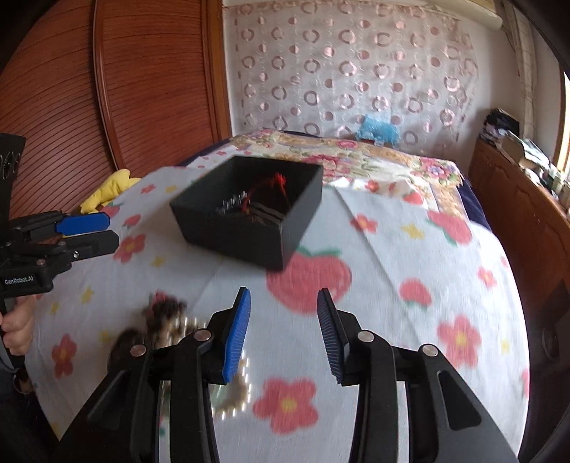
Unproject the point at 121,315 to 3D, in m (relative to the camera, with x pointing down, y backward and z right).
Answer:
(0.075, -0.166, -0.163)

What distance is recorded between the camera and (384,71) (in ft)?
4.27

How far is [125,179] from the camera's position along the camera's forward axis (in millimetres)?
538

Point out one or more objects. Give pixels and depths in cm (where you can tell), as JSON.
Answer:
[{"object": "black box", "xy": [249, 213]}, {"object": "pearl beads", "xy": [235, 399], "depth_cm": 11.8}]

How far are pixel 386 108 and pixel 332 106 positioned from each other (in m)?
0.50

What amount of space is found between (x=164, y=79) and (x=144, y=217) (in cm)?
95.3

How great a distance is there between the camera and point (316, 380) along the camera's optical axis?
129 mm

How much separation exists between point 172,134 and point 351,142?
1045mm

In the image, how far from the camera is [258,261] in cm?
20.2

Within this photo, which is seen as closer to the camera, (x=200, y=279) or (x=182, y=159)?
(x=200, y=279)

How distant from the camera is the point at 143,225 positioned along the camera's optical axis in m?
0.27

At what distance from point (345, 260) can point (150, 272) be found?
0.684 feet

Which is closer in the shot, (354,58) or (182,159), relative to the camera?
(182,159)

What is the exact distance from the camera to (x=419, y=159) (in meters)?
1.07

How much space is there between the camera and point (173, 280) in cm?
20.0

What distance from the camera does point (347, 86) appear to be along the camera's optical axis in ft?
5.01

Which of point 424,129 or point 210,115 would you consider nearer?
point 210,115

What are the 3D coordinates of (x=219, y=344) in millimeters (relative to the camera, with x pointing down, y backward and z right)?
(40, -75, -25)
